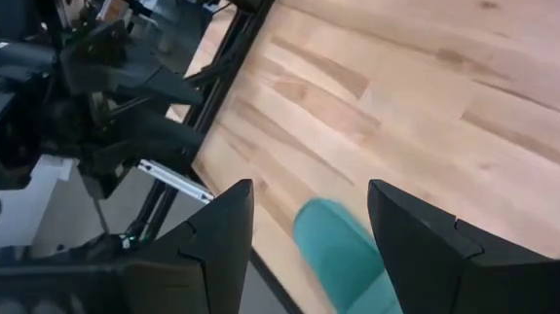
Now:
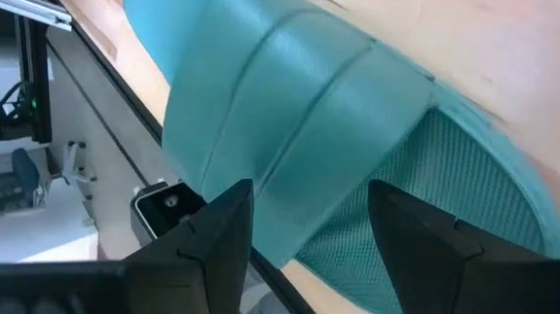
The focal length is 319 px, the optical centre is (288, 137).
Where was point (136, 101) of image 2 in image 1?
[263, 267]
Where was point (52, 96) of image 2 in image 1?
[156, 234]
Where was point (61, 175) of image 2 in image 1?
hidden
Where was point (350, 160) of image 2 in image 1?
out of view
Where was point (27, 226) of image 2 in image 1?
out of view
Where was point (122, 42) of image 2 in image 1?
[261, 230]
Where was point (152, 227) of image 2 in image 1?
out of view
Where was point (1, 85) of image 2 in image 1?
hidden
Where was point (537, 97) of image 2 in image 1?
out of view
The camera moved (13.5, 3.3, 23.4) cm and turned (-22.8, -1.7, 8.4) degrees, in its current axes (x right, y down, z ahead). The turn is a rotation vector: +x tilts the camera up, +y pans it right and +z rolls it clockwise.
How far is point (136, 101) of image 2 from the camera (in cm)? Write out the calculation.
Match in image 1: (263, 267)
Lens distortion: small
With the camera's turn undone = (263, 267) rotated by (22.8, 1.7, -8.4) degrees = (283, 135)
Shift in x = 283 - 136 = 147 px
Pixels from centre = 283 - 288 = -5 px
Depth = (focal length * move right - pixels from centre * move ahead) / shift = (319 * 13.5 - (-5) * 23.4) / 147 = (4306.5 - (-117)) / 147 = 4423.5 / 147 = 30.1 cm
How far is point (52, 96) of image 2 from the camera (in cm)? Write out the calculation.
Match in image 1: (156, 234)
Lens distortion: small
With the camera's turn undone = (156, 234) rotated by (22.8, 1.7, -8.4) degrees = (179, 121)
Shift in x = 179 - 52 = 127 px
Pixels from centre = 179 - 288 = -109 px
Depth = (focal length * move right - pixels from centre * move ahead) / shift = (319 * 13.5 - (-109) * 23.4) / 127 = (4306.5 - (-2550.6)) / 127 = 6857.1 / 127 = 54.0 cm
